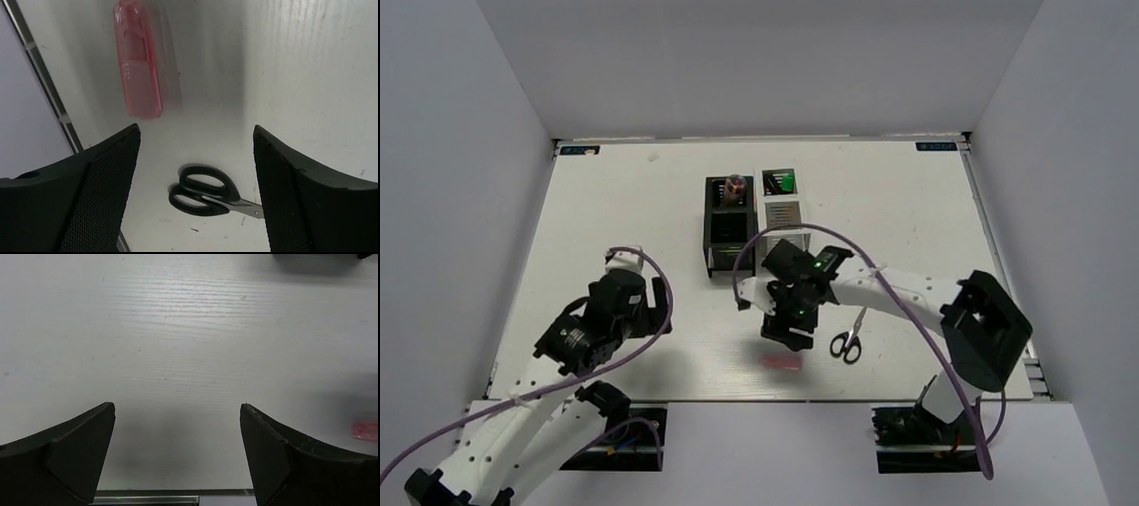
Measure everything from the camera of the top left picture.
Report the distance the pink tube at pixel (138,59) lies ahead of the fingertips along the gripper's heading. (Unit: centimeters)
4.4 cm
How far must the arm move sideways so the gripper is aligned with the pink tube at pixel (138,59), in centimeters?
left by 3.9 cm
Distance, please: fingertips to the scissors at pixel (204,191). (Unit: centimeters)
11.0 cm
